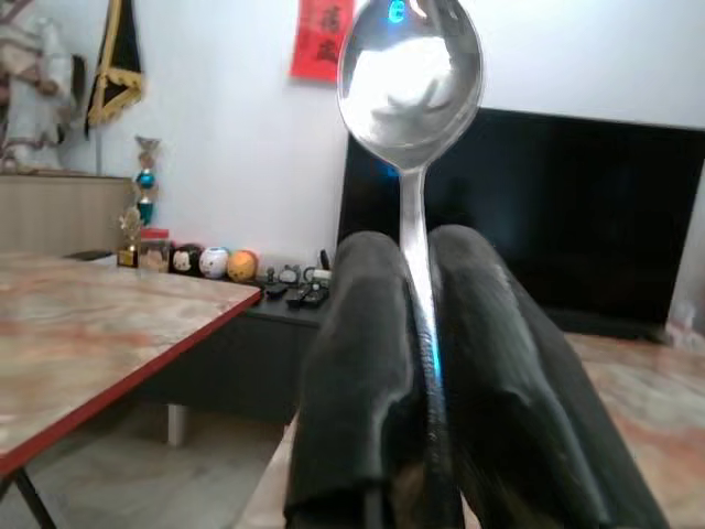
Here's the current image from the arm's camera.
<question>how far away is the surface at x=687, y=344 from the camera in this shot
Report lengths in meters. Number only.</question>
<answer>1.338</answer>
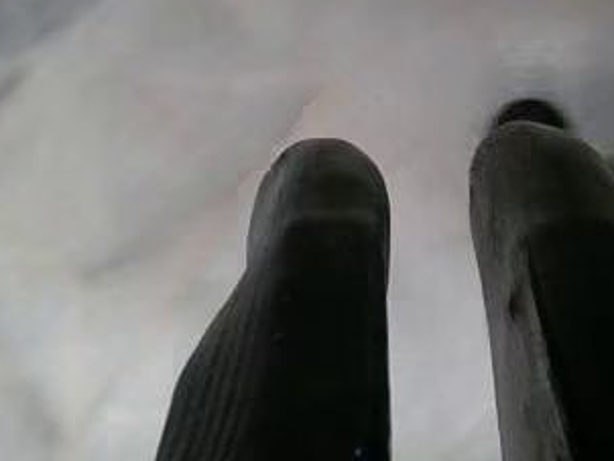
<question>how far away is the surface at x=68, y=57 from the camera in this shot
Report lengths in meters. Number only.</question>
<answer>0.678</answer>
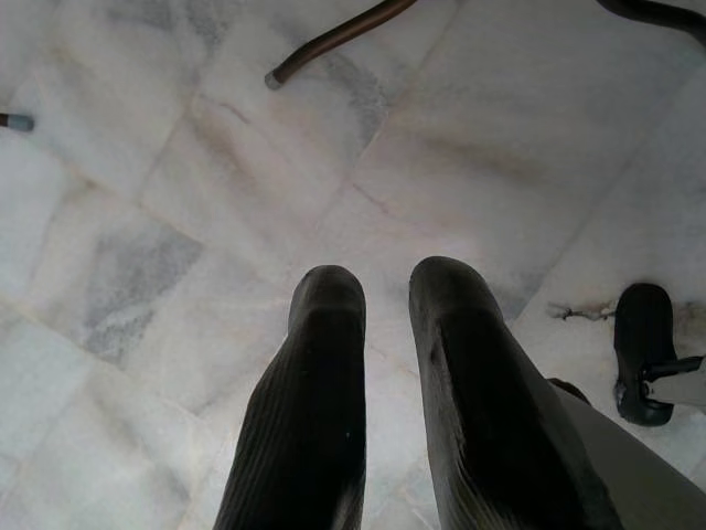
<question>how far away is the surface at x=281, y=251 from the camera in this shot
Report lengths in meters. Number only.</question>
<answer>0.690</answer>
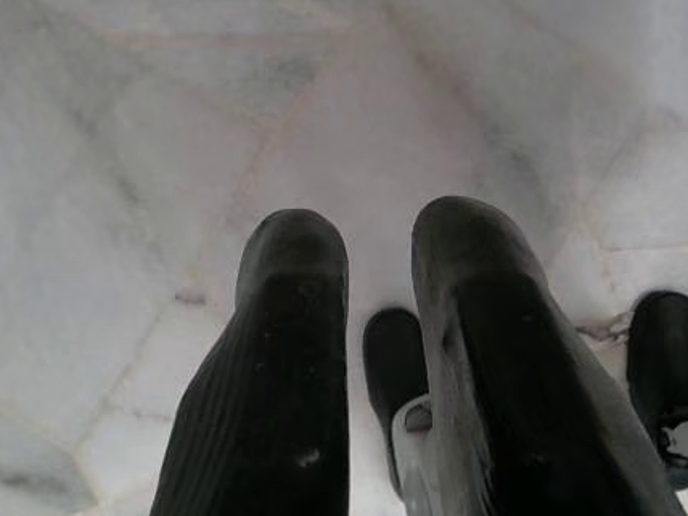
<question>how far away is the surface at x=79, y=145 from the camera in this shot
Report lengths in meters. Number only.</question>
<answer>0.672</answer>
